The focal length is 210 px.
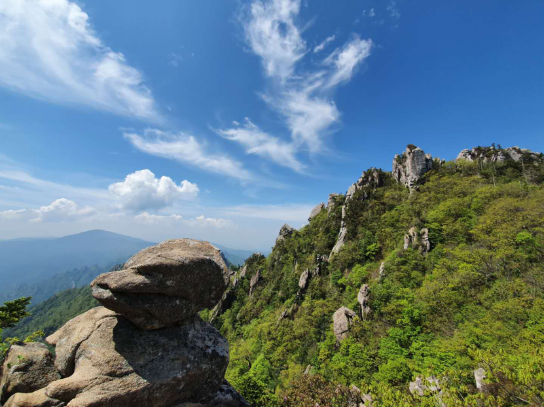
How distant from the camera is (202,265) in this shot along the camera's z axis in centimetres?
924

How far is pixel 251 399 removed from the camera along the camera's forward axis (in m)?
16.0

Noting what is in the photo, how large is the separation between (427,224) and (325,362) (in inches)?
1220

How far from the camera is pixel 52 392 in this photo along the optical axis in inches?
251

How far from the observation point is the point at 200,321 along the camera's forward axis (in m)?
10.2

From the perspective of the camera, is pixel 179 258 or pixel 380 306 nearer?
pixel 179 258

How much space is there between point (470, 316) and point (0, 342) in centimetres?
3380

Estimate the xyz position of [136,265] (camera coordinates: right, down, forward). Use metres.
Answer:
(-5.06, 2.33, 7.99)

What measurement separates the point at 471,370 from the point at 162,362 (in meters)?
21.3

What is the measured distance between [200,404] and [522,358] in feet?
62.1

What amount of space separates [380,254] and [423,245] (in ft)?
36.9

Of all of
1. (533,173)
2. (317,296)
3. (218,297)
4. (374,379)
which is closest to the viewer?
(218,297)

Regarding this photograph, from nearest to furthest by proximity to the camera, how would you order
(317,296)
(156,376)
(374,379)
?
1. (156,376)
2. (374,379)
3. (317,296)

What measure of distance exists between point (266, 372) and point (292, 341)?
6.47m

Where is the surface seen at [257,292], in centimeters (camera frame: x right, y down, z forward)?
(-478, 2966, 7106)

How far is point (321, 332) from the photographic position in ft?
119

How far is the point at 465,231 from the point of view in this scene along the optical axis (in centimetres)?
3494

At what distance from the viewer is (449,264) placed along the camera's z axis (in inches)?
1153

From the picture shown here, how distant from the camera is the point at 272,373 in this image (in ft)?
115

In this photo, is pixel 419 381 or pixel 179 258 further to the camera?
pixel 419 381

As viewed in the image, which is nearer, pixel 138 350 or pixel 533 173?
pixel 138 350

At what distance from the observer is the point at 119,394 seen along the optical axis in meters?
6.75

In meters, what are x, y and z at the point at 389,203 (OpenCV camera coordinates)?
(33.19, -0.09, 60.31)
